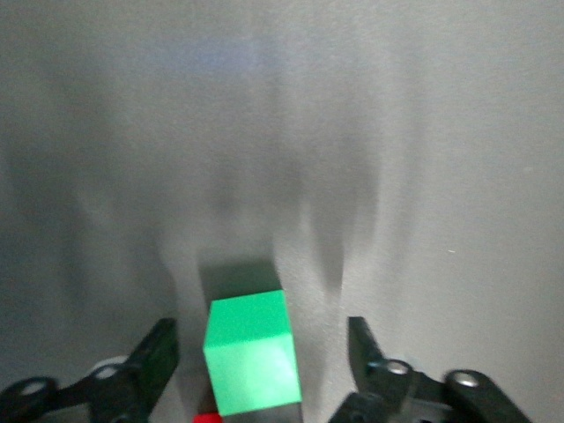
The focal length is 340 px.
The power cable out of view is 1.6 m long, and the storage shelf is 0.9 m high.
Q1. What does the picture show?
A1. A bright green block sits between two black gripper fingers on a plain grey surface, with a bit of something red at the bottom edge.

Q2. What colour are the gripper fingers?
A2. Black

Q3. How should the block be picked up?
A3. Grip opposite sides gently

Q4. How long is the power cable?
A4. 1.6 m

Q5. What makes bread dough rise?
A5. Yeast

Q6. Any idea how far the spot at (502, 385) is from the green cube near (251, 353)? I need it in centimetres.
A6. 15

